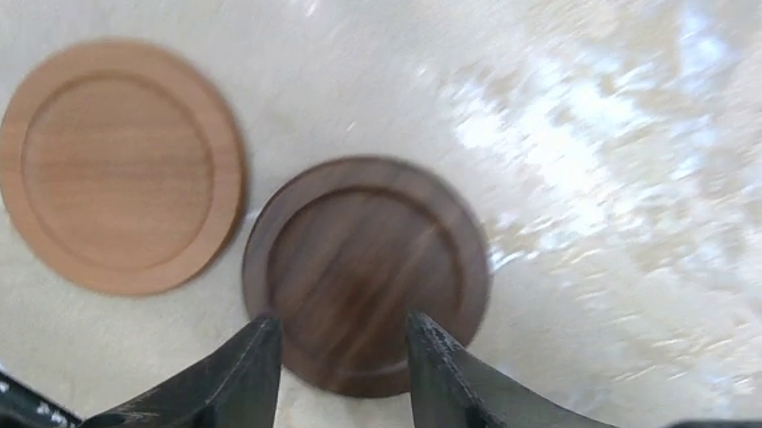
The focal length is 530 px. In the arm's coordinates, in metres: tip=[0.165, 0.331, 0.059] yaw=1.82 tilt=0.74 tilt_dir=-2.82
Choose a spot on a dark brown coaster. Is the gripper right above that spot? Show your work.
Dark brown coaster: at (365, 241)
Spot straight below the gripper: (351, 294)
Gap right in the picture ≈ 0.005 m
Gap up in the picture ≈ 0.020 m
Picture right, in the arm's axes = (cos(yaw), sin(yaw)) = (cos(1.82), sin(1.82)) = (-0.247, 0.969)
Picture up, in the arm's axes = (-sin(yaw), cos(yaw)) = (-0.969, -0.247)
Move = gap right * picture right + gap up * picture up = 0.005 * (-0.247, 0.969) + 0.020 * (-0.969, -0.247) = (-0.021, 0.000) m
Goal = tip + move = (0.165, 0.331) + (-0.021, 0.000) = (0.144, 0.331) m
Distance to move = sqrt((-0.021)^2 + 0.000^2) = 0.021 m
Lined up (within 0.02 m)? 0.021 >= 0.02, so no
